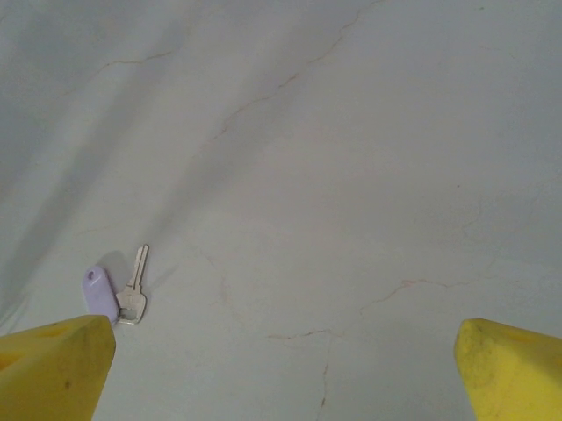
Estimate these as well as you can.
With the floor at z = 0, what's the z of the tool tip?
10 centimeters
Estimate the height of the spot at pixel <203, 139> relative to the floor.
0 centimeters
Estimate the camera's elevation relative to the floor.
20 centimeters
